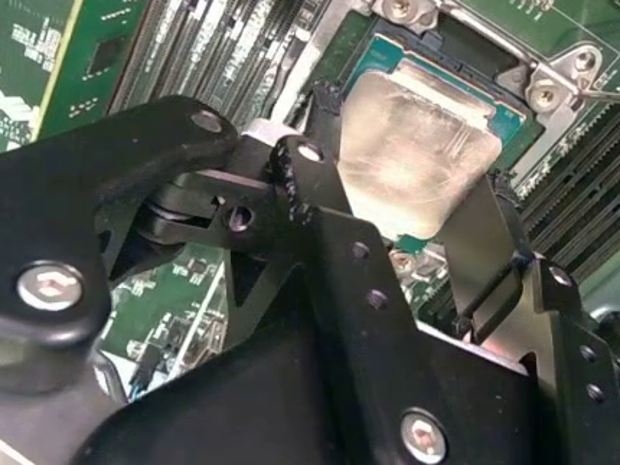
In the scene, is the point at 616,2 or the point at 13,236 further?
the point at 616,2

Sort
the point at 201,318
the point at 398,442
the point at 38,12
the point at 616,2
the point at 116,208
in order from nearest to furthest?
the point at 398,442
the point at 116,208
the point at 616,2
the point at 38,12
the point at 201,318

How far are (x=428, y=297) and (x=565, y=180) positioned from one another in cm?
6.5

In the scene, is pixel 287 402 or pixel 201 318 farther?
pixel 201 318

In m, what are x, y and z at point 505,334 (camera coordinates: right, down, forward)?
(0.038, 0.020, 0.109)

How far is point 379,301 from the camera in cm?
8.0

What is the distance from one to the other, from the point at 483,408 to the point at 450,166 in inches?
3.09

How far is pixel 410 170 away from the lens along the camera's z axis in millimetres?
147

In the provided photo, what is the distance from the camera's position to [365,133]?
0.141m

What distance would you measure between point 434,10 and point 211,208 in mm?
78

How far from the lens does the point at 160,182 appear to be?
0.305 feet

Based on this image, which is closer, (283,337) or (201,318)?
(283,337)

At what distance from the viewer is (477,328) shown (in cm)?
12.2

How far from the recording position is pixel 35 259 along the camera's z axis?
6.6 centimetres

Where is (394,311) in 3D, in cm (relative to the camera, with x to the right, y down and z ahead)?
(1.2, 1.1, 7.9)

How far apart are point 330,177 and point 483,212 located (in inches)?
2.04

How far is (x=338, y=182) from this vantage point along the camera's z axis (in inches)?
4.26

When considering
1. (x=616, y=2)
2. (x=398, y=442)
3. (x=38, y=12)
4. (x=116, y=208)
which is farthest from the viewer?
(x=38, y=12)

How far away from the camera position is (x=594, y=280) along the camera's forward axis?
19.0 cm

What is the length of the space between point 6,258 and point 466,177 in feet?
0.367

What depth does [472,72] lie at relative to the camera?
0.147 meters

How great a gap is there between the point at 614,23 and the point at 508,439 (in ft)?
0.376

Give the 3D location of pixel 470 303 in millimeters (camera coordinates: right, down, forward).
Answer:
(37, 16, 130)
